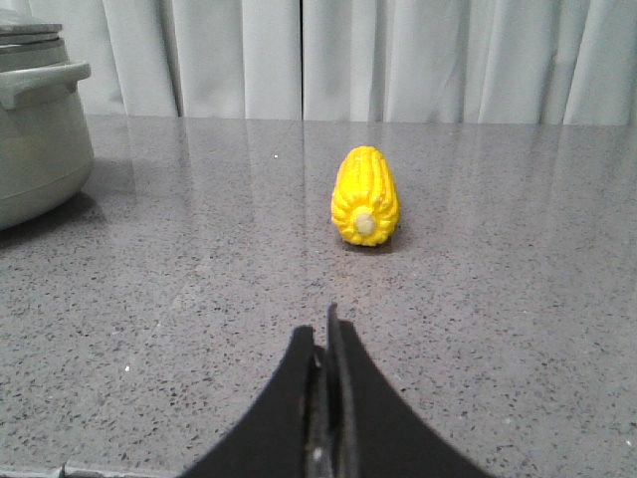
> Is the pot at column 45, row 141 higher or lower than the gripper's aim point in the wrist camera, and by what distance in cm?
0.1 up
> For the pot, what's the left/right correction for the gripper in cm?
20.7 to the left
> Which way is the corn, left or right of the gripper jaws?
right
> How far ahead, along the approach direction, is the corn from the gripper fingers in cm? Leave out the unit.
22.5
